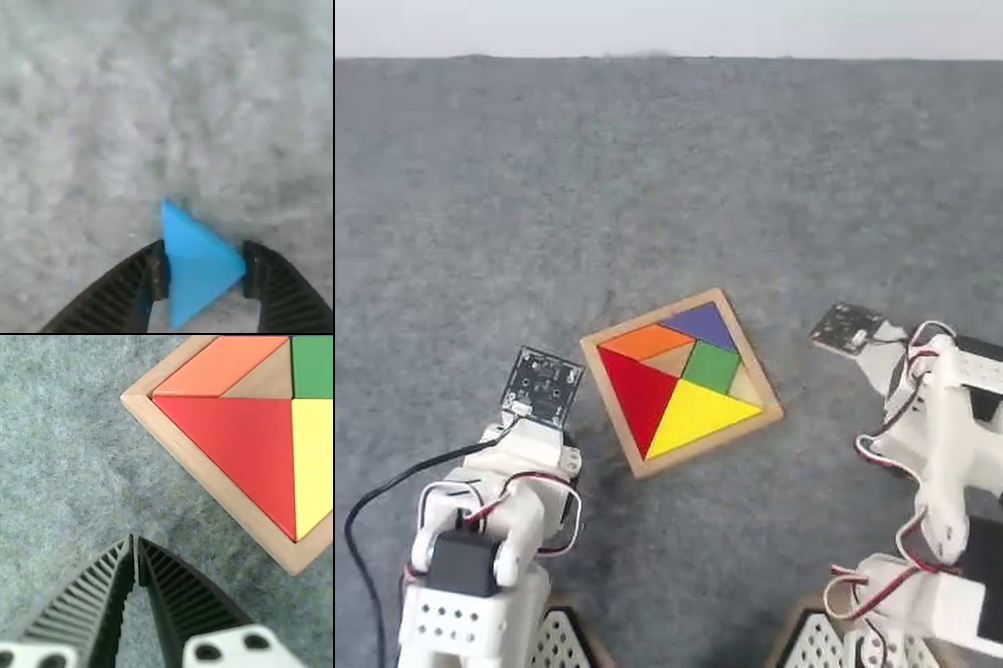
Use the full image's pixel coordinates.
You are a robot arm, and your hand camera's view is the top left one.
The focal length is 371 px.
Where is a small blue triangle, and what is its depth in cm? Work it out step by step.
Pixel: (190, 246)
Endpoints: (169, 263), (242, 257)
Span in pixels = sqrt((242 - 169)^2 + (263 - 257)^2) = 73 px
Actual span: about 2.4 cm
Distance = focal length * actual span / span in pixels = 371 * 2.4 / 73 = 12.2 cm
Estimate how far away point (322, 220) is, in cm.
11.9
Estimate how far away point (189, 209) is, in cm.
12.1
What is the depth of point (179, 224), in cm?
12.0
